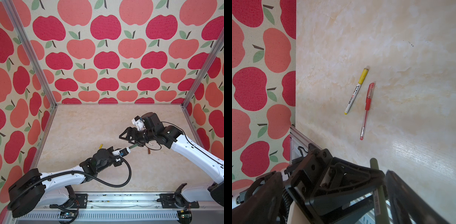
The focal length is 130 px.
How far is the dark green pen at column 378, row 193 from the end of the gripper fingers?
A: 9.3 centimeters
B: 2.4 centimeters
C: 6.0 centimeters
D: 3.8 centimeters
C
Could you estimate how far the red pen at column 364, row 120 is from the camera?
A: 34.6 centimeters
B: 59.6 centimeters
A
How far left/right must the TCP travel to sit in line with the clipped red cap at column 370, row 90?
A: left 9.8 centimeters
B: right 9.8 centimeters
B
